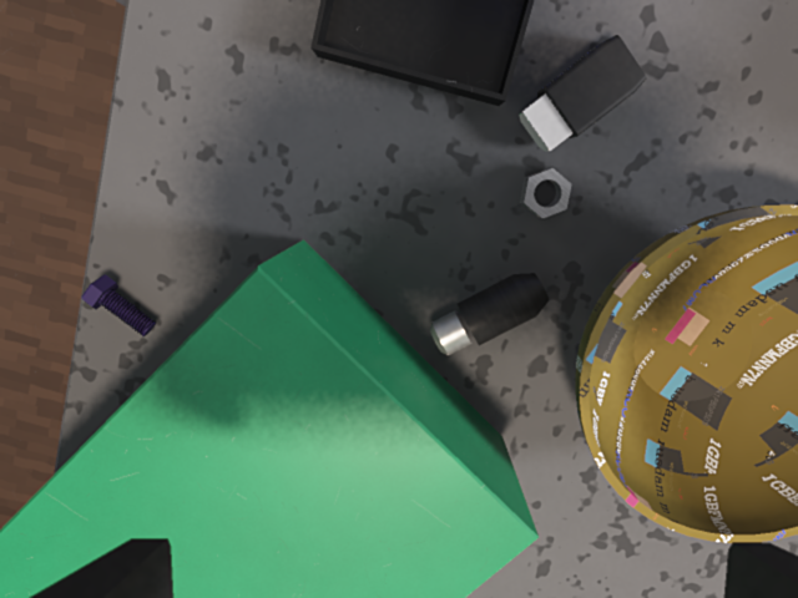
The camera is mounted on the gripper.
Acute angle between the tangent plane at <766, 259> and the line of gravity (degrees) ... 45
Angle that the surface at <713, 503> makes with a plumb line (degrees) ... 24
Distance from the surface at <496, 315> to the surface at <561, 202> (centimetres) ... 4.8
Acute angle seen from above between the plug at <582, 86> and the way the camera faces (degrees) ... 47
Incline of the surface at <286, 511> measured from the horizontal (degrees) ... 0
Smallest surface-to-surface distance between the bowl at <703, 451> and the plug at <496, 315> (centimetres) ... 1.8
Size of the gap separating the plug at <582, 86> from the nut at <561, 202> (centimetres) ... 0.6
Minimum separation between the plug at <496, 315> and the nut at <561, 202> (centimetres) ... 2.1
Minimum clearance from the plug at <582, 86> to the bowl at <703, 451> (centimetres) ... 4.6
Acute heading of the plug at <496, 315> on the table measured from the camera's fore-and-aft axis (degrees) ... 57
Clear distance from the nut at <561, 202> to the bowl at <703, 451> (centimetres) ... 3.1
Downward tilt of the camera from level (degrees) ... 78
